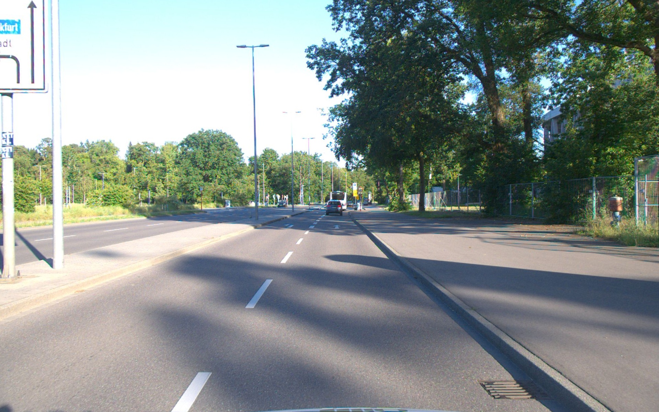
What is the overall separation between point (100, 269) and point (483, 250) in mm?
9786

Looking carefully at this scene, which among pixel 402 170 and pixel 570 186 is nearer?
pixel 570 186

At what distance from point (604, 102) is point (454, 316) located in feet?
112

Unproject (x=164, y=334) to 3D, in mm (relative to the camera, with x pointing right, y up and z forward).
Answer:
(-1934, -1437, 6311)

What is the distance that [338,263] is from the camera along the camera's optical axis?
45.6ft

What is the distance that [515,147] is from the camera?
1371 inches

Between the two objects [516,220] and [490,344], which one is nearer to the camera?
[490,344]

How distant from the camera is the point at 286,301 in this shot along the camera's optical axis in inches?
343

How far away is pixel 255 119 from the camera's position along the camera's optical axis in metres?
40.5

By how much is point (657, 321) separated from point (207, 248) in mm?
13703

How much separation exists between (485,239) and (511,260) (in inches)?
248

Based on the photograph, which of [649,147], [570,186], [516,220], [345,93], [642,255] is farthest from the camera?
[345,93]

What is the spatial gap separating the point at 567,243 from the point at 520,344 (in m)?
11.3

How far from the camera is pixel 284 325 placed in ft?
22.9

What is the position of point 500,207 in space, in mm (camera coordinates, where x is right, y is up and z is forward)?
(10525, -320, 35230)

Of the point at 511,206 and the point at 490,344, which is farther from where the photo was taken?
the point at 511,206

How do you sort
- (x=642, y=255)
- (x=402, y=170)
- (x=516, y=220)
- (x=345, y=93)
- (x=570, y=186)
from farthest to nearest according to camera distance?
(x=402, y=170) > (x=345, y=93) > (x=516, y=220) > (x=570, y=186) > (x=642, y=255)

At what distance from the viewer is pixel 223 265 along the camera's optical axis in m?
13.2

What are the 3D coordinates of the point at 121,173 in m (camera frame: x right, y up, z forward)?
(-24.75, 3.19, 64.34)

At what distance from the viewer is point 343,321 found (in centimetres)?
724

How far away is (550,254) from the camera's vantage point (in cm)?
1339

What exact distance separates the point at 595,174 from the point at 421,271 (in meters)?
18.5

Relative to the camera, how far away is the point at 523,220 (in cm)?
2870
